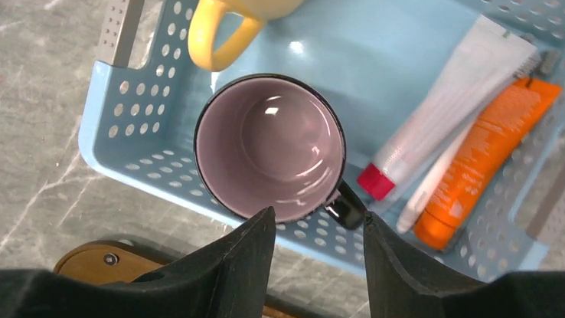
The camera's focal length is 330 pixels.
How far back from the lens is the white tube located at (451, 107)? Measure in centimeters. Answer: around 24.4 centimeters
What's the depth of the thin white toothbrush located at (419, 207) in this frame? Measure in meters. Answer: around 0.278 meters
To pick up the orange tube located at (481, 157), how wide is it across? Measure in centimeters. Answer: around 3.3 centimeters
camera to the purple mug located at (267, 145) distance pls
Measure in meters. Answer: around 0.274 meters
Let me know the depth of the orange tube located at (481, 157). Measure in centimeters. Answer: around 25.1 centimeters
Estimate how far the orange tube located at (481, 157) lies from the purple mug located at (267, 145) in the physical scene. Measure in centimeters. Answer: around 16.9 centimeters
